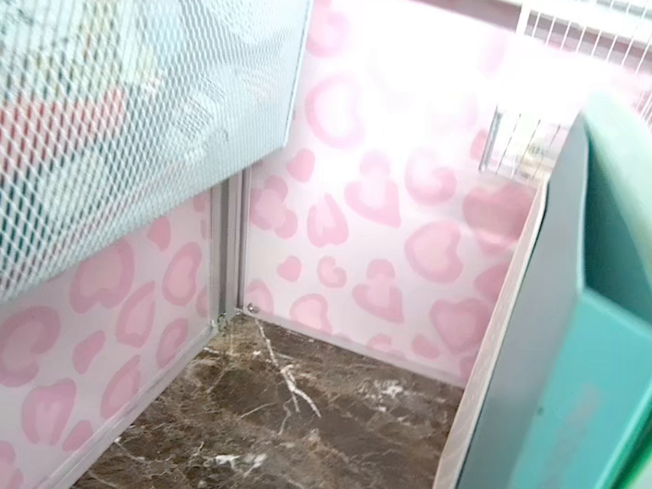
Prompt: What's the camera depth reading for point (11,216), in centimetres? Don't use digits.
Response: Twenty centimetres.

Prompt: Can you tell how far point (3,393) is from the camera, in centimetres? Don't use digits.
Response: Thirty-seven centimetres.

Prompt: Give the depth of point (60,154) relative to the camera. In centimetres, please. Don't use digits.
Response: Twenty-two centimetres.

